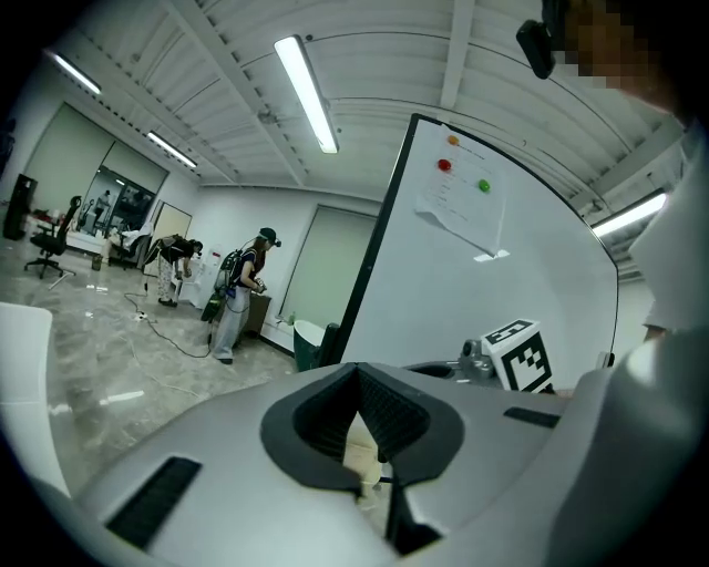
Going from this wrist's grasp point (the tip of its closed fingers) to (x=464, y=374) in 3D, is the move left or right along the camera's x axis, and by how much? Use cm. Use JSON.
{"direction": "right", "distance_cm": 11.7}

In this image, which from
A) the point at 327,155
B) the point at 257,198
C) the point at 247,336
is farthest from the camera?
the point at 257,198

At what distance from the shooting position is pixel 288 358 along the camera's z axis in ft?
7.305

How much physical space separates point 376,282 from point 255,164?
3427 mm

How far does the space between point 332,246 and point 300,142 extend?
1.543 meters

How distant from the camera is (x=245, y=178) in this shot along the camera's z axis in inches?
109.29

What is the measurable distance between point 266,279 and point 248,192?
78.03 inches

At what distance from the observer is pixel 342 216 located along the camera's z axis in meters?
2.615

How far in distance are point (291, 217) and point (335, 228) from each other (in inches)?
32.09

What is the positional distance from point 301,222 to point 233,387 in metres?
2.489

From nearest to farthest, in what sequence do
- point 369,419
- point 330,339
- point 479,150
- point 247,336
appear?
point 369,419 → point 330,339 → point 479,150 → point 247,336

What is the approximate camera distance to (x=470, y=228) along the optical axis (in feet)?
0.933

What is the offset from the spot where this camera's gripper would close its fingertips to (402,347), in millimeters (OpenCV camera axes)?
(74, 55, 161)

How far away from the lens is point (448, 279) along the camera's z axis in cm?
27.8

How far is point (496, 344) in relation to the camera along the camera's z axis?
0.135 meters

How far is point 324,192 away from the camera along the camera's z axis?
2.527 m

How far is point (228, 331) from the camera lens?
161.2cm

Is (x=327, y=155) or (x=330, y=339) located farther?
(x=327, y=155)

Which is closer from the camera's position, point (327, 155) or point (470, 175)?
point (470, 175)

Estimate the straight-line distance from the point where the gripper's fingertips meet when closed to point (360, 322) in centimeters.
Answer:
16.9

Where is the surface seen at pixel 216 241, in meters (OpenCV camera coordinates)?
(-2.774, -0.847, 2.746)

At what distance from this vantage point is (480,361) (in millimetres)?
149

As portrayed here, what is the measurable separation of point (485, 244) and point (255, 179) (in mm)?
3863

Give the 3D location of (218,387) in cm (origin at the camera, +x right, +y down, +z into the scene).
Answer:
(-125.4, 95.3, 114.2)

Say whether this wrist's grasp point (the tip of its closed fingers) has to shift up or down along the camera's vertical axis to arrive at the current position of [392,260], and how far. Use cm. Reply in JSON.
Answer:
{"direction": "up", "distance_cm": 9.4}

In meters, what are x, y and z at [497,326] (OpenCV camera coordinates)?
(0.280, 0.083, 0.264)

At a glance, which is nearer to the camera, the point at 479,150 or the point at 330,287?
the point at 479,150
